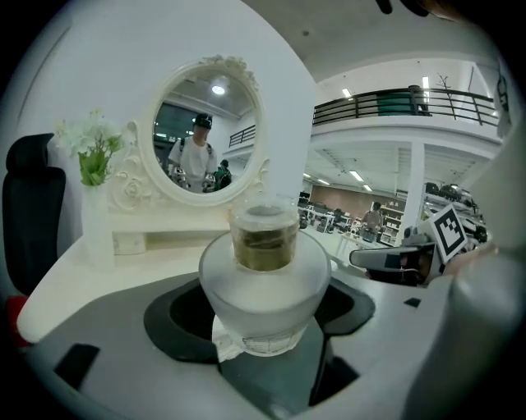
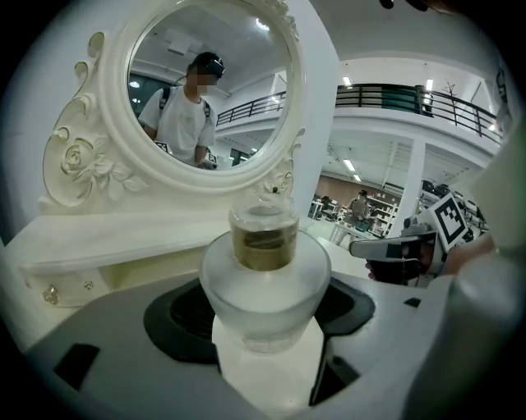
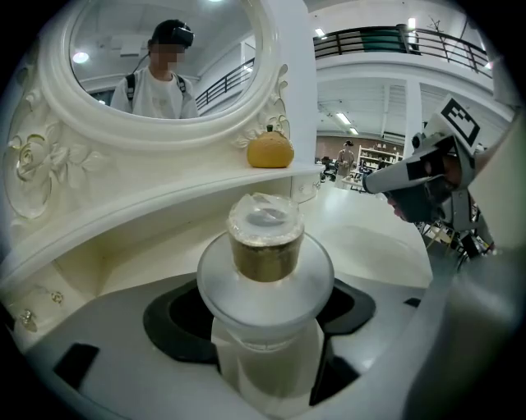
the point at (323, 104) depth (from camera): 290.5 cm
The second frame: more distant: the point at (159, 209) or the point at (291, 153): The point at (291, 153)
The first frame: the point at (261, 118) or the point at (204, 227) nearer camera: The point at (204, 227)
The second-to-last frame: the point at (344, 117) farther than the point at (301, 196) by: 132.6 cm
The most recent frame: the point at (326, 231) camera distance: 20.9 cm
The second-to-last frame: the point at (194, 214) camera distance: 25.2 cm
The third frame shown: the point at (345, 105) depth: 262.1 cm
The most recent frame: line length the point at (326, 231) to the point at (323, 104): 458.4 cm
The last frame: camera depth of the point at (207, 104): 339.3 cm
